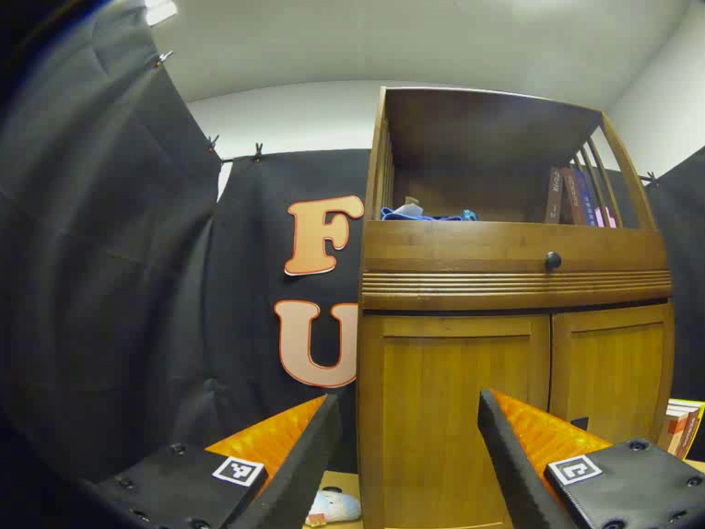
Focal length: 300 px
Estimate depth: the spot at (343,370). Use millimetres.
=> Approximately 881 millimeters
Locate a small dark knob and estimate the distance from the camera (millimetres).
=> (553,260), 345 millimeters
